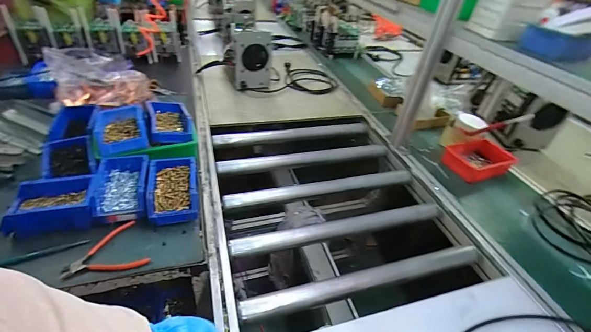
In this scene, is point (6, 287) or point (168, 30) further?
point (168, 30)

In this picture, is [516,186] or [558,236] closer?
[558,236]

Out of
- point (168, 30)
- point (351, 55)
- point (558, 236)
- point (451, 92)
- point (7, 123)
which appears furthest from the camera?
point (351, 55)

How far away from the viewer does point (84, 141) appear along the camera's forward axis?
30.55 inches

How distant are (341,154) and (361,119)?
0.753ft

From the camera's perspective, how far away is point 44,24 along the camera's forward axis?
1214 mm

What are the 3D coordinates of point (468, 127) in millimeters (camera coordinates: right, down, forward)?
(616, -136, 1058)

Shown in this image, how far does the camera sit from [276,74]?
1414 millimetres

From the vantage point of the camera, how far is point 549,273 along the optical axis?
2.325 ft

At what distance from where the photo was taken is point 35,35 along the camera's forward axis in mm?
1258

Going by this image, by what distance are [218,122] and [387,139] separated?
2.007 feet

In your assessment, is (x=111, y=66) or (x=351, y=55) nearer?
(x=111, y=66)

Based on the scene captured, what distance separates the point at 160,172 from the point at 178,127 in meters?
0.190

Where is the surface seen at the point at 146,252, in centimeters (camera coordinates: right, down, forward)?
(-30.8, 17.9, 61.5)

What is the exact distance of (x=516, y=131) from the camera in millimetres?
1066

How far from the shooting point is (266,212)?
1.110m

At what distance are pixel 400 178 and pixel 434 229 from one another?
2.214ft

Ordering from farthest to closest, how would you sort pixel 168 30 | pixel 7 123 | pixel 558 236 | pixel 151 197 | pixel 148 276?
pixel 168 30, pixel 7 123, pixel 558 236, pixel 151 197, pixel 148 276

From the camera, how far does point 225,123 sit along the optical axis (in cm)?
107.1

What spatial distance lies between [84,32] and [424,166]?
1.492 m

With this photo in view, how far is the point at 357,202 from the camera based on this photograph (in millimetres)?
1204

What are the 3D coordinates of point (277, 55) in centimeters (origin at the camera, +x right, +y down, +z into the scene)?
(-10.5, -64.5, 173.1)

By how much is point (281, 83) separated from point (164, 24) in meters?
0.618
